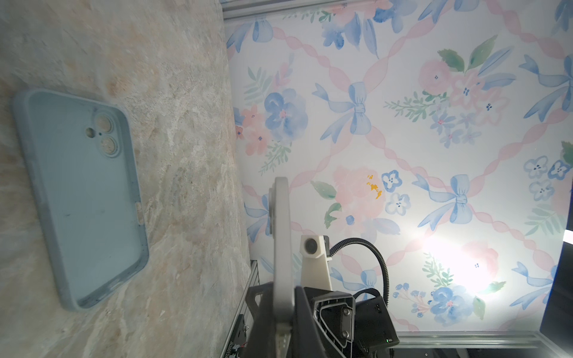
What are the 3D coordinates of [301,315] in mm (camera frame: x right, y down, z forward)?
(8, 46, 74)

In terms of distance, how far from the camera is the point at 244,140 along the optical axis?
64.6 cm

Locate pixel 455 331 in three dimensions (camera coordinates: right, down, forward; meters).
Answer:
(0.600, 0.473, 0.686)

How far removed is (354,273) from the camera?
67.6 cm

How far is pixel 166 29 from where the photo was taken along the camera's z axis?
0.284 m

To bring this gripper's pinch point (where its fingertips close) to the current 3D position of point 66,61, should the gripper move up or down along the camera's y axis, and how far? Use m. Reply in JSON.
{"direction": "up", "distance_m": 0.140}

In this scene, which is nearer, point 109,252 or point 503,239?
point 109,252

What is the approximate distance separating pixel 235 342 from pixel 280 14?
0.806 m

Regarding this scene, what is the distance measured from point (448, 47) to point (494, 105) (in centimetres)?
19.9

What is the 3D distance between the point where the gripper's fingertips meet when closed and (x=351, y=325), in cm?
18.4

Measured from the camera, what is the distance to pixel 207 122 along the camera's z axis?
0.393m

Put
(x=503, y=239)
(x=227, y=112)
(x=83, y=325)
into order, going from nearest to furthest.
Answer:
(x=83, y=325)
(x=227, y=112)
(x=503, y=239)

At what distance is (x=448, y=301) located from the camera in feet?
2.173

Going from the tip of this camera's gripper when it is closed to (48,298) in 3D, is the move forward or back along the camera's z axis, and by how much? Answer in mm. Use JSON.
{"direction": "forward", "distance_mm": 41}

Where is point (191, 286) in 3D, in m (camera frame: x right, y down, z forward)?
(-0.135, 0.146, 0.303)

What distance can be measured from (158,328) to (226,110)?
427 mm

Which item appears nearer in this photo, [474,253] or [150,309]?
[150,309]

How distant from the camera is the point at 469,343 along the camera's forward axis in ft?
2.180

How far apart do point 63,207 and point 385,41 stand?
2.414 ft

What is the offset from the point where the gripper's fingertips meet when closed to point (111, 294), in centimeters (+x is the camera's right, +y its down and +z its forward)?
(-14.8, 4.0, 8.1)

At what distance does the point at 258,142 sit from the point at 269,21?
1.080ft

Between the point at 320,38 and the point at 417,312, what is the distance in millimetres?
888

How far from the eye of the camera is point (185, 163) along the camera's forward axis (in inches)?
12.08

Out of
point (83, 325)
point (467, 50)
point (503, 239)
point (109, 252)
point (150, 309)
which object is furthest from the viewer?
point (503, 239)

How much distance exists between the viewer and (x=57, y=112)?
5.79 inches

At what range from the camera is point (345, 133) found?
1.998ft

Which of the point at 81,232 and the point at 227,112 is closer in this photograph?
the point at 81,232
